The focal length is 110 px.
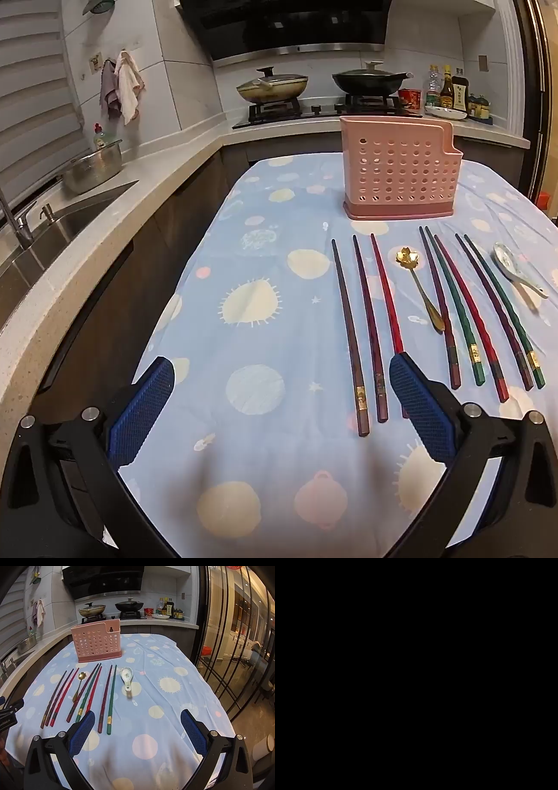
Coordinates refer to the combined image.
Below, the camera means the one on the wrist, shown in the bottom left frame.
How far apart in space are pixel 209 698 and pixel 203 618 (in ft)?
3.51

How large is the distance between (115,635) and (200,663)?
1.13 m

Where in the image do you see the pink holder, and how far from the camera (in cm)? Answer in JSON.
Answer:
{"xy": [97, 643], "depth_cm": 35.3}

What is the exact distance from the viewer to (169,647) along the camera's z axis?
49.7 centimetres

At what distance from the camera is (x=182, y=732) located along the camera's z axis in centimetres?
18.2

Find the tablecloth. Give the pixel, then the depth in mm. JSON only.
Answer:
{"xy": [172, 721], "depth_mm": 203}

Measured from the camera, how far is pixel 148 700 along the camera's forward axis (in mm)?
247

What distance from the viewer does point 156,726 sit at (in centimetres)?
19.5

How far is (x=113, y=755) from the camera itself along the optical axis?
14.8cm

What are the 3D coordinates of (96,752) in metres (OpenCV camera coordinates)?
(-0.075, 0.126, 0.150)

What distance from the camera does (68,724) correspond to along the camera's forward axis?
18.6 cm

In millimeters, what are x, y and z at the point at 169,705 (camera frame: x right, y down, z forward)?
(72, 54, 236)

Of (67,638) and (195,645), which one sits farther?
(195,645)

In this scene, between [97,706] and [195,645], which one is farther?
[195,645]

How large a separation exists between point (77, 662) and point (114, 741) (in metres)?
0.36

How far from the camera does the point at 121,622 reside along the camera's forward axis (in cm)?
82.1

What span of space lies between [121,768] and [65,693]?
24.7cm

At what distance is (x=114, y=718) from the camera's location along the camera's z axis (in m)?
0.21

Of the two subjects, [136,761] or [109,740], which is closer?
[136,761]
